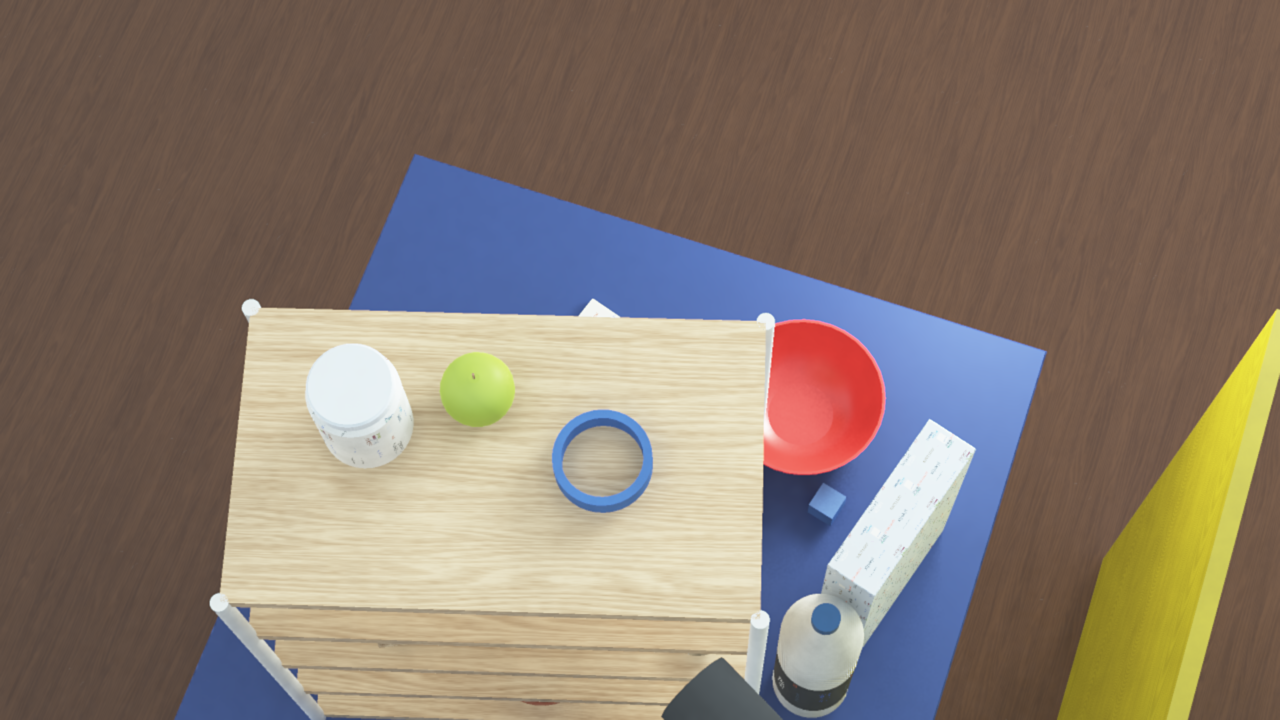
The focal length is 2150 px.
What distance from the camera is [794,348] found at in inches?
101.87

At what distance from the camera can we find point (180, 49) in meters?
3.64

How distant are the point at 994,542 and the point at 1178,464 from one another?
609 mm

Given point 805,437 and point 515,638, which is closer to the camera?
point 515,638

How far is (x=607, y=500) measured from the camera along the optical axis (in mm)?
1956

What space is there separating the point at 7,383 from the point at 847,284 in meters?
1.36

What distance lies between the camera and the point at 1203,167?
11.563ft

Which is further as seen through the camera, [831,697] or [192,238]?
[192,238]

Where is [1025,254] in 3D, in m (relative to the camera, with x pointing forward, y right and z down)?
(3.479, 0.625, -0.171)

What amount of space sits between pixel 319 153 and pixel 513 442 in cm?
167.6

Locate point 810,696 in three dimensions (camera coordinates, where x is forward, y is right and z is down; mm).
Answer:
(2351, 187, 368)

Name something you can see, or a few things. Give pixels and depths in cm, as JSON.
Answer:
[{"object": "bottle", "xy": [817, 654], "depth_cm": 222.3}]

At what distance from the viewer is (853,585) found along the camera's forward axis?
220.4 centimetres

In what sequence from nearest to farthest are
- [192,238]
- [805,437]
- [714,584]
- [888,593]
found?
[714,584], [888,593], [805,437], [192,238]

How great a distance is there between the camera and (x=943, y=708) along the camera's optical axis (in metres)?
3.23

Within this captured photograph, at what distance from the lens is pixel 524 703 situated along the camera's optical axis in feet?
8.07

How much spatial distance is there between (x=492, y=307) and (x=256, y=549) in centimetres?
73.5

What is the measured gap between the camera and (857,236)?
3496 millimetres
